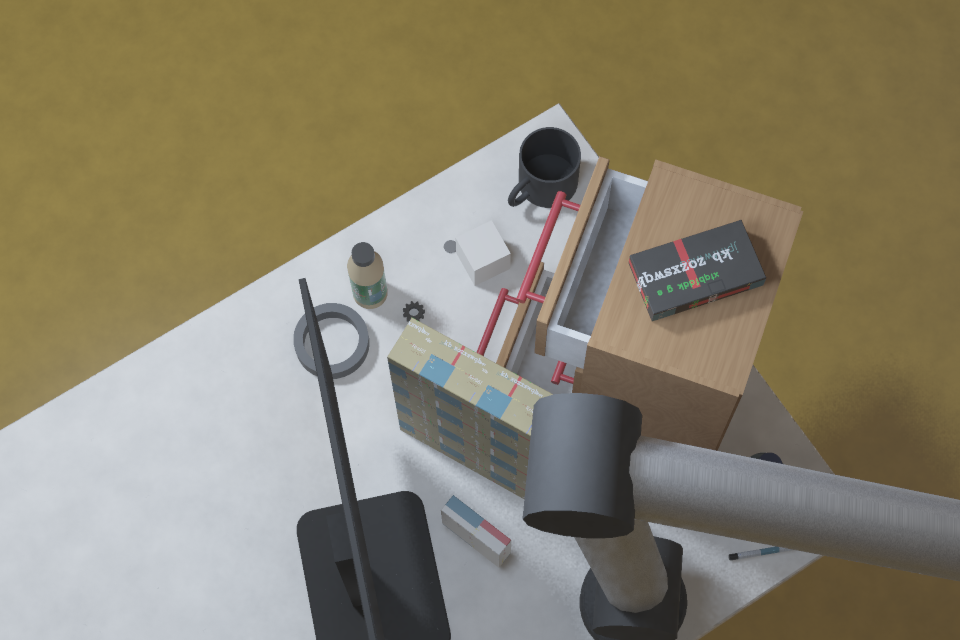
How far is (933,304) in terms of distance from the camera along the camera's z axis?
130.97 inches

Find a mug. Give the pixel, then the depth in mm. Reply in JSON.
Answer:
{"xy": [547, 167], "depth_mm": 2393}

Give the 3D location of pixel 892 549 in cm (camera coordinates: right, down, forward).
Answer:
(39.7, 22.1, 162.7)

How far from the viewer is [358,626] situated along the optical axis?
7.096 feet

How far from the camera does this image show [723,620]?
7.132ft

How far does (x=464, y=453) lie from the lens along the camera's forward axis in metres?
2.19

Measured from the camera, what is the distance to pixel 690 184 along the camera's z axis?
185.5 cm

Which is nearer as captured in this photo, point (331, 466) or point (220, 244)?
point (331, 466)

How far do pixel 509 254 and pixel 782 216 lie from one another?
537mm

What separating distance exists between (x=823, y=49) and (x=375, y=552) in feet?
5.91

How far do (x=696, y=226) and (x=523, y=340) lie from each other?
17.17 inches

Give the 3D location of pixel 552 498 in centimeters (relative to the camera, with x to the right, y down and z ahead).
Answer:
(6.6, 16.3, 154.1)

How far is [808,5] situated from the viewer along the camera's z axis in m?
3.56

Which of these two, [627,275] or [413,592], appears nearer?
[627,275]

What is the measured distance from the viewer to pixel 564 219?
237.0 cm

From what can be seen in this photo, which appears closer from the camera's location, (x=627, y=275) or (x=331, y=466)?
(x=627, y=275)

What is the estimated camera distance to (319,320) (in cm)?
231.7

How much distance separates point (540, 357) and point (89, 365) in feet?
4.31
